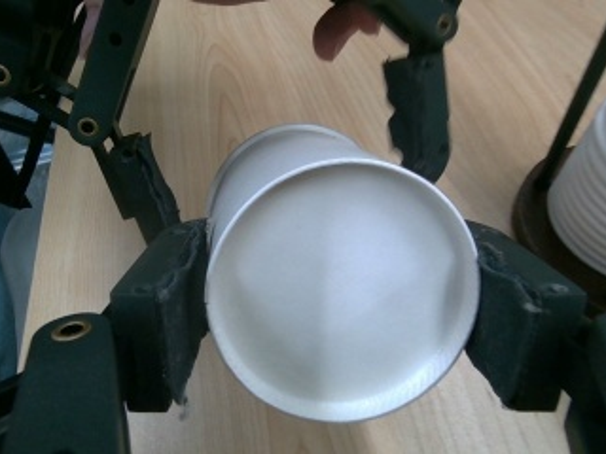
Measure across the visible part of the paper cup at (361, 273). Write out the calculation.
Physical span ≈ 5.3 cm
Endpoints: (209, 273), (478, 273)
Span in the image = 478 - 209 = 269 px
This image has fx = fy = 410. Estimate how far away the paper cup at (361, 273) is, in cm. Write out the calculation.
Distance from the camera = focal length × physical span / span in the image = 410 × 5.3 / 269 = 8.1 cm
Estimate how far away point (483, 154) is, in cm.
23.8
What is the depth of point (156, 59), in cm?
33.4
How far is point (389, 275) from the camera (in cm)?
8.4
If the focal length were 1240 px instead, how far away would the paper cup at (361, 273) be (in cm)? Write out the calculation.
Distance from the camera = focal length × physical span / span in the image = 1240 × 5.3 / 269 = 24.4 cm
